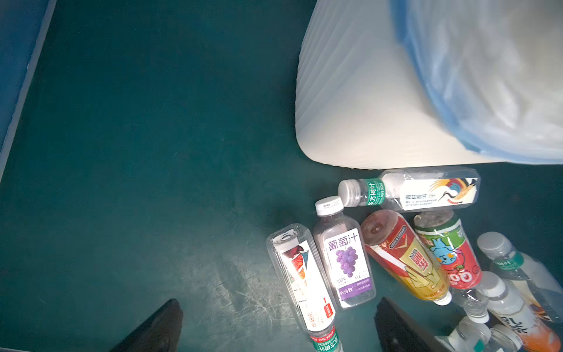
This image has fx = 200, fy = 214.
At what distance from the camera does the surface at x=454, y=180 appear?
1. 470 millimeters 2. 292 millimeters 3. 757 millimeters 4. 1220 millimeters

2

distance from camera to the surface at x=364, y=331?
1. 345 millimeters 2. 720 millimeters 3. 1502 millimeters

1

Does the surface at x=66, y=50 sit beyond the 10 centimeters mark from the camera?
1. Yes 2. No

1

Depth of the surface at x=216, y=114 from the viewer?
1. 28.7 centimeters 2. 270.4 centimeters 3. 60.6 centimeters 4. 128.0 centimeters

1

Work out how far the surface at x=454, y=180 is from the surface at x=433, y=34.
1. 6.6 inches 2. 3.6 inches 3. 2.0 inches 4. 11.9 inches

4

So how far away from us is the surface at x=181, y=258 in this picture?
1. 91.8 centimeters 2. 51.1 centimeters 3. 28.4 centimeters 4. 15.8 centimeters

3

